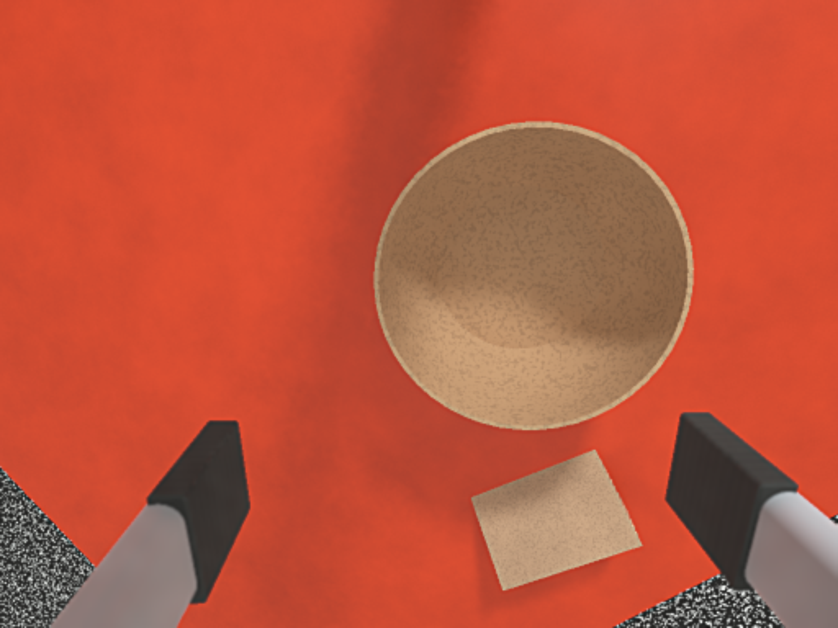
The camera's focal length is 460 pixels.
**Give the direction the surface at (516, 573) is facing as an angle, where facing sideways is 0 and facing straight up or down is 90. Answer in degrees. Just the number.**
55

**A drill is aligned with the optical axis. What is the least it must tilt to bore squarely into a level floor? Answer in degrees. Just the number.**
16

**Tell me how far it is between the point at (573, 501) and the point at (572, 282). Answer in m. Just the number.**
0.168

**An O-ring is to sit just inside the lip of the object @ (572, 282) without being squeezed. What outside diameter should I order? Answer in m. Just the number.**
0.167

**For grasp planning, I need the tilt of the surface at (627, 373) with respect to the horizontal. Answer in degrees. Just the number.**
86

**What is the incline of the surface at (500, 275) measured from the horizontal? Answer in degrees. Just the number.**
0

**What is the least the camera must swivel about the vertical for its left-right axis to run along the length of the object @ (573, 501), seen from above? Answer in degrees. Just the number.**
29

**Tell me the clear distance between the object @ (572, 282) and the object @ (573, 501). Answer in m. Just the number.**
0.082

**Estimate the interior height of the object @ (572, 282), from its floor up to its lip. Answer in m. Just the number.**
0.074

